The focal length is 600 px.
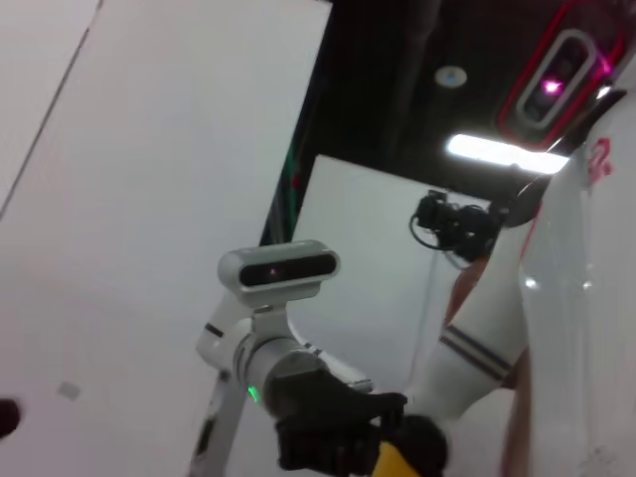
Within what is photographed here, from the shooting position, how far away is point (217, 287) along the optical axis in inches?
38.45

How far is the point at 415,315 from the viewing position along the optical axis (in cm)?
164.3

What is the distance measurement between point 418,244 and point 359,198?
0.213 m

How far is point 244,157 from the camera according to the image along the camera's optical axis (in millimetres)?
1056

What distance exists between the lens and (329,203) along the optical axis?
5.594ft

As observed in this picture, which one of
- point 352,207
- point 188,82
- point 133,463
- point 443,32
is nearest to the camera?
point 133,463

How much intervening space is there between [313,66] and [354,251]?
65.2cm

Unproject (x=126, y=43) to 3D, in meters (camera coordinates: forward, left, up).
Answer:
(1.069, 0.323, 0.348)

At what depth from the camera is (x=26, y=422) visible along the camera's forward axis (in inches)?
33.89

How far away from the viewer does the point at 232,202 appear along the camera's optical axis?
102.6cm

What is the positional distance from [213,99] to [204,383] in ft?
1.608

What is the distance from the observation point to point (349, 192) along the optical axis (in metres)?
1.722

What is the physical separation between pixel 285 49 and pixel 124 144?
1.159 ft

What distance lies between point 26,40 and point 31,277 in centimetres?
34.9

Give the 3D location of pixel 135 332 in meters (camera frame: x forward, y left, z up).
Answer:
(0.928, 0.268, -0.139)

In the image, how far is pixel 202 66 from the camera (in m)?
1.090

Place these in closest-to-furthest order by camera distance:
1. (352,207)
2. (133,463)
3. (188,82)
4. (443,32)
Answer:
(133,463), (188,82), (352,207), (443,32)

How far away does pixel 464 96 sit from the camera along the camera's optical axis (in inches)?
159.78

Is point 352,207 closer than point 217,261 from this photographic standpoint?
No

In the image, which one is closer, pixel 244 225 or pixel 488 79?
pixel 244 225

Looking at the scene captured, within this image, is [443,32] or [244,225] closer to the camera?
[244,225]

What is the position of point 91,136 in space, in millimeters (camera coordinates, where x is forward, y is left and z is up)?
(1004, 361, 173)

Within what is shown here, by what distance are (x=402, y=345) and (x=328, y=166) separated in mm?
545
